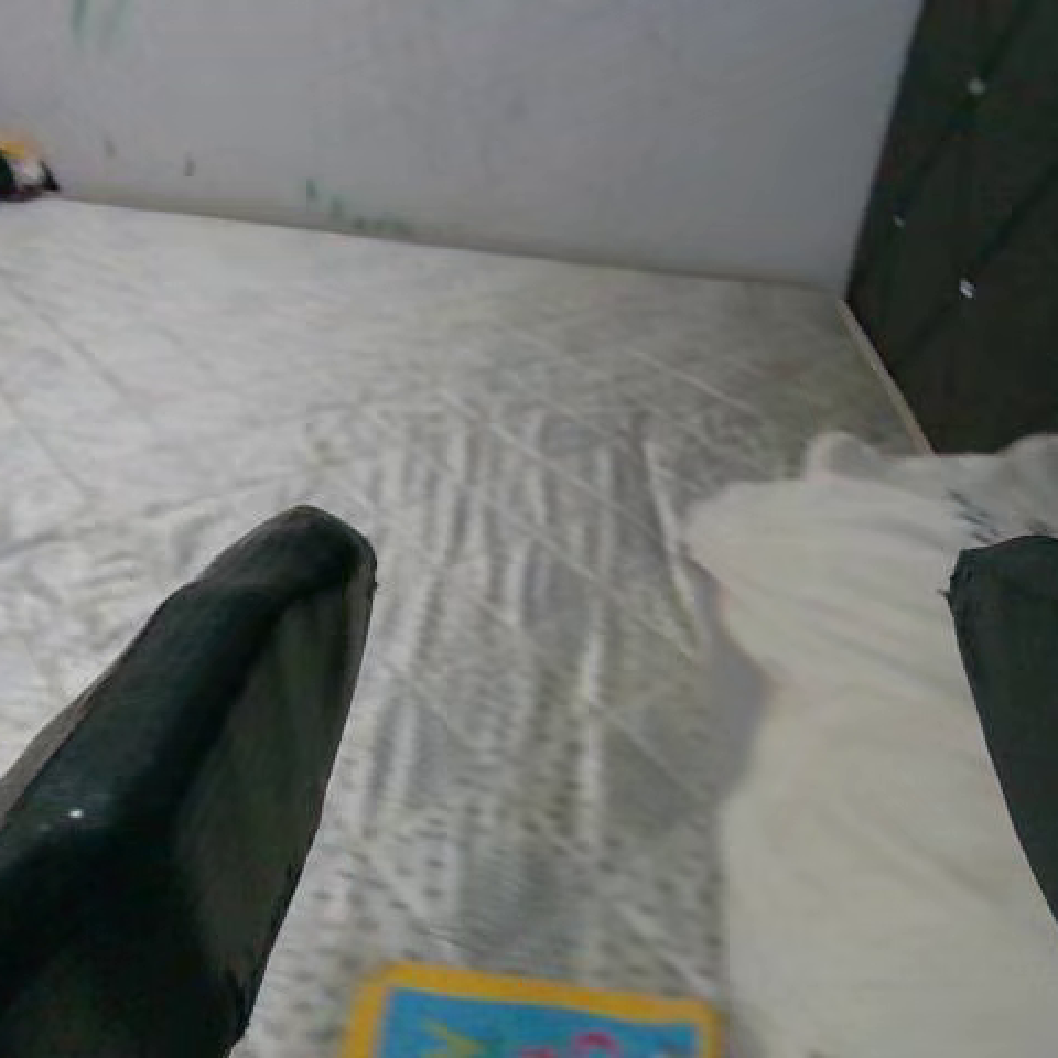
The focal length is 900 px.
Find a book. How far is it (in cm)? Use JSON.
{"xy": [534, 1026], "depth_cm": 46.7}
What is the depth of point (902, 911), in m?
0.40
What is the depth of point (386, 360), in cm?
107.0
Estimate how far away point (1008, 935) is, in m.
0.37
